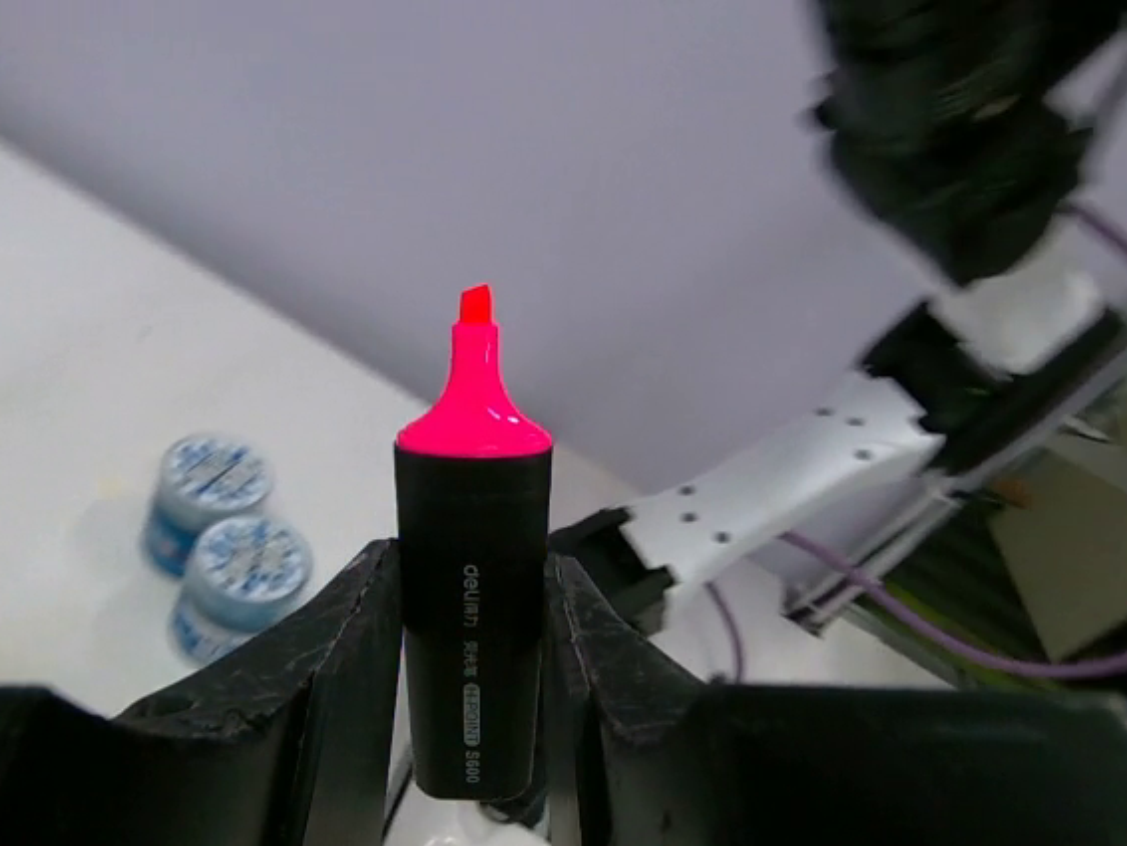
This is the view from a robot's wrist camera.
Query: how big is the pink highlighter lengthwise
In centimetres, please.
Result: 10.0 cm
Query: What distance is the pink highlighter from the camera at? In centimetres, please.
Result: 13.2 cm
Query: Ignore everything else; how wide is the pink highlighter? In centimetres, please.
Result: 2.7 cm
